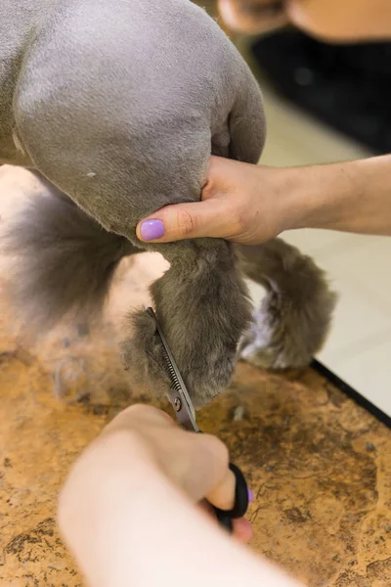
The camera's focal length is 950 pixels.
[INFO] the scissors tip-to-tip length (cm): 14.8
[INFO] range to the scissors (cm): 61.8
